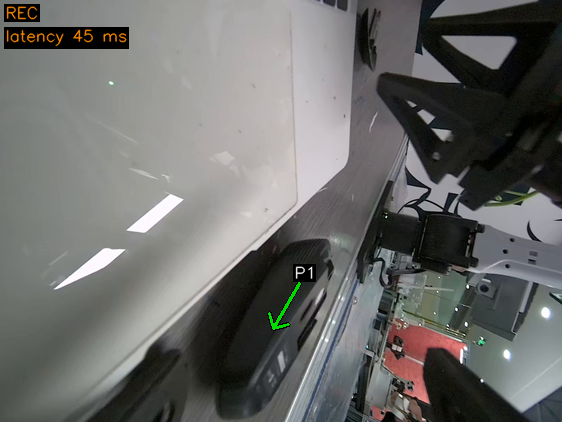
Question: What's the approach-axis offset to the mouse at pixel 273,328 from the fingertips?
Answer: 0.8 inches

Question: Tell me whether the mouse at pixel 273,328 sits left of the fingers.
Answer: yes

